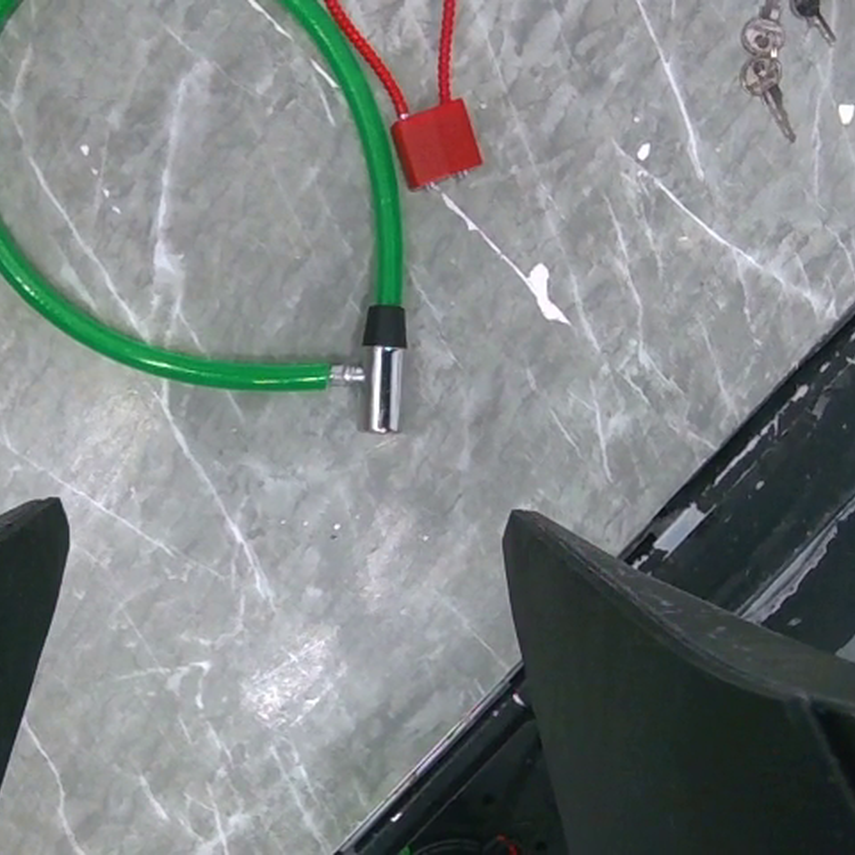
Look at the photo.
The gripper must shift which way to line up with the key @ x=759, y=72, left or right?
(1) left (2) right
=> 2
Advance the TCP 0.63 metres along its approach direction: would it remain short of the key @ x=759, y=72?
(1) Yes (2) No
=> 2
